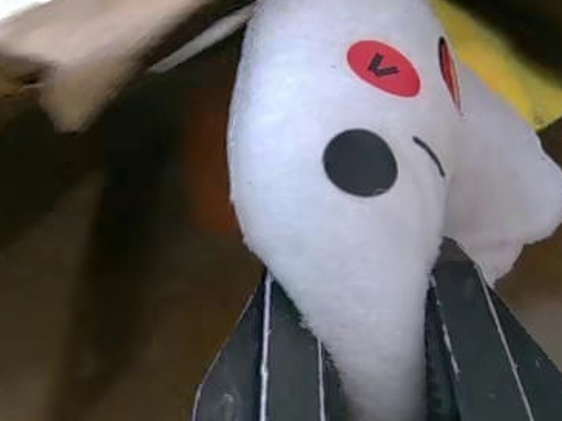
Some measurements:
Q: Along the viewing direction, how far away is the white plush toy located at (348, 188) in inches?
A: 2.7
Q: what is distance of the spot at pixel (240, 94) to the camera
Use inches.
A: 3.2
Q: Checking: how far is the spot at pixel (411, 327) from my camera right now in inches?
A: 2.6
